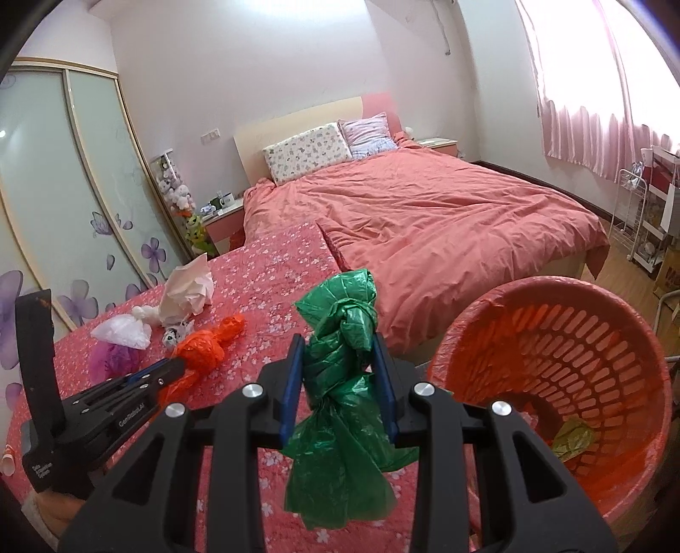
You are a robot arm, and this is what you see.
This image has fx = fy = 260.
The estimated depth of the spot at pixel column 133, row 244 from the camera is 1.44m.
In camera coordinates, the spot at pixel column 271, row 486 has a depth of 0.14m.
The camera sees the spot at pixel column 375, row 71 at a depth of 1.91m.
Checking the spot at pixel column 300, row 355 against the spot at pixel column 533, row 145, the farther from the camera turns out to be the spot at pixel column 533, row 145.
Measured in 3D, the distance from the spot at pixel column 533, row 145 to the spot at pixel column 199, row 96 is 3.15m.
Seen from the camera, the spot at pixel column 211, row 163 lies at a depth of 2.01m.
Seen from the camera, the spot at pixel column 199, row 96 lies at a depth of 1.65m.
